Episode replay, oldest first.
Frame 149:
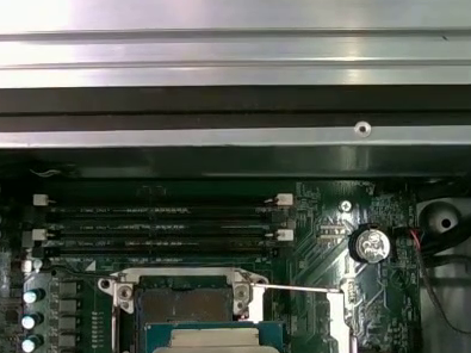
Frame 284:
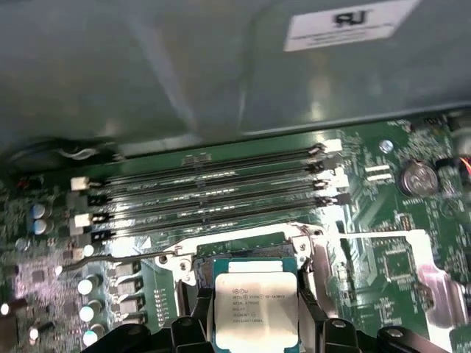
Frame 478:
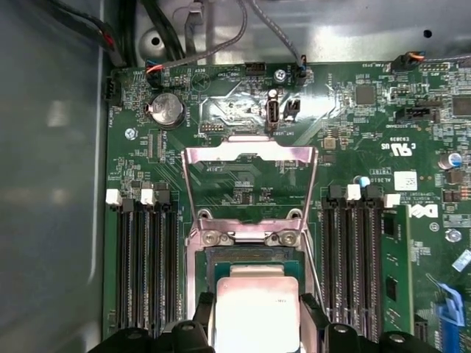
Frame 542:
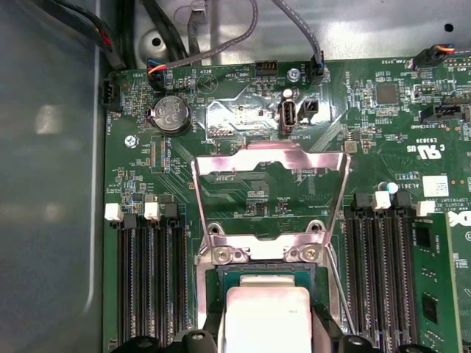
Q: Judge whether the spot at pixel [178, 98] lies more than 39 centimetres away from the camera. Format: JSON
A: {"value": false}
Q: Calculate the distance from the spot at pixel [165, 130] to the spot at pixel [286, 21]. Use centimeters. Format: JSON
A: {"value_cm": 10.4}
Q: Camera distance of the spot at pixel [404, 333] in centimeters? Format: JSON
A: {"value_cm": 15.0}
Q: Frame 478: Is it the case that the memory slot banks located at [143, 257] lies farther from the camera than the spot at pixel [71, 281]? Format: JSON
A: {"value": true}
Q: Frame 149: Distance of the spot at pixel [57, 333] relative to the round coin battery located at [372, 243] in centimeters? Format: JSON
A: {"value_cm": 19.7}
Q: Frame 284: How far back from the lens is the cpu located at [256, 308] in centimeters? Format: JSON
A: {"value_cm": 15.2}
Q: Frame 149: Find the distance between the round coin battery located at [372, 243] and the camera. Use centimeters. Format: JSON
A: {"value_cm": 29.1}
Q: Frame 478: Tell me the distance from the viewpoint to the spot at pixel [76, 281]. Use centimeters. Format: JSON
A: {"value_cm": 15.7}
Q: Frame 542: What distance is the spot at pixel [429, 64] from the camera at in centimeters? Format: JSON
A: {"value_cm": 16.1}
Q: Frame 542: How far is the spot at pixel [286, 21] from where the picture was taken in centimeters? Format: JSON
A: {"value_cm": 18.3}
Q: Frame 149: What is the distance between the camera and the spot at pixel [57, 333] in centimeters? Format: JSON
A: {"value_cm": 27.0}
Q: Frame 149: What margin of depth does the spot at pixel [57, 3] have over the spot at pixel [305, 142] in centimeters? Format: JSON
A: {"value_cm": 17.5}
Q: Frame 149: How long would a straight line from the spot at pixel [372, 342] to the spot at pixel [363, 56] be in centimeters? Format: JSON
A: {"value_cm": 18.6}
